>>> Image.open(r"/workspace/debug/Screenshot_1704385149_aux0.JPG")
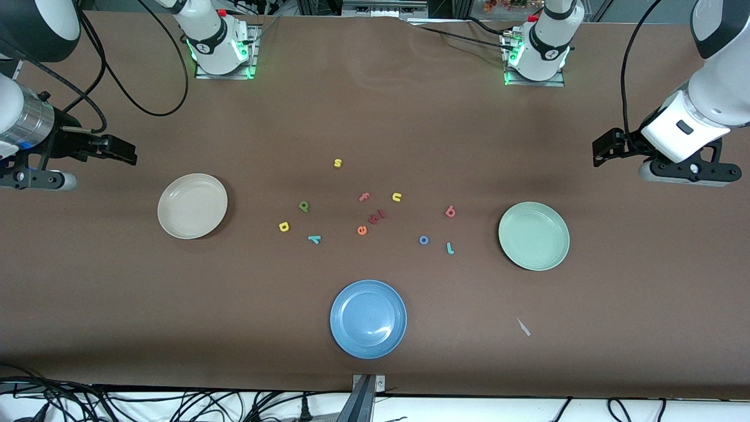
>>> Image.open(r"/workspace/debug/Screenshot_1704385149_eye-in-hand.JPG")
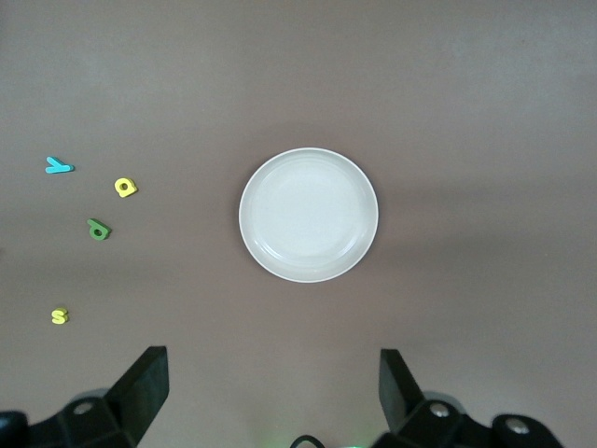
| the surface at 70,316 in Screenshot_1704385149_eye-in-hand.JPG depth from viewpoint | 58 cm |
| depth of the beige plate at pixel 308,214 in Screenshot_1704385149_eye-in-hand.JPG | 53 cm |
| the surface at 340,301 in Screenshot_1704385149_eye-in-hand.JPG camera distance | 58 cm |
